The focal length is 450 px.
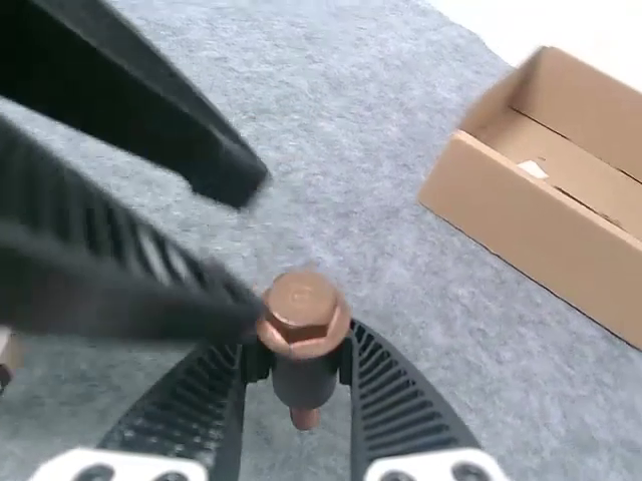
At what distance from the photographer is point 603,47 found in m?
0.418

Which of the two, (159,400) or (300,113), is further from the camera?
(300,113)

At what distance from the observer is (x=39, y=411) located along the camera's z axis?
20.6cm

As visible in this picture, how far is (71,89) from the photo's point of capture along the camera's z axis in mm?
94

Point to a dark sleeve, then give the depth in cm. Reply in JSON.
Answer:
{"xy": [302, 377], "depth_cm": 11.2}

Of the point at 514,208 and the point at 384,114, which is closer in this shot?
the point at 514,208

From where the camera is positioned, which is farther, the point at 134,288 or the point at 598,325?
the point at 598,325

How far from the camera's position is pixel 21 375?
212 millimetres

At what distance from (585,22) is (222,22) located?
33.1cm

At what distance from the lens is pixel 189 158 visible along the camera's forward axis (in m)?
0.104

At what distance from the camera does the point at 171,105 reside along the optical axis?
96mm

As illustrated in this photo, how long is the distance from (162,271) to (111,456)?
30 millimetres

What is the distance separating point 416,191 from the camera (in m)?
0.333

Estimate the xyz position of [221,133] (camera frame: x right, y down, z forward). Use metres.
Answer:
(-0.021, -0.022, 0.100)

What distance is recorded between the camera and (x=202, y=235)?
27.3cm

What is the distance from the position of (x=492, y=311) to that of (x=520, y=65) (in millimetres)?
200

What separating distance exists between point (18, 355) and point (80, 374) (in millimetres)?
30

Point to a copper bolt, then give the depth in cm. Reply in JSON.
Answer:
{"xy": [302, 312], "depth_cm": 10.2}

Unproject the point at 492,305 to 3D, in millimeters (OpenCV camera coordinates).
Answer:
(111, 45, 291)
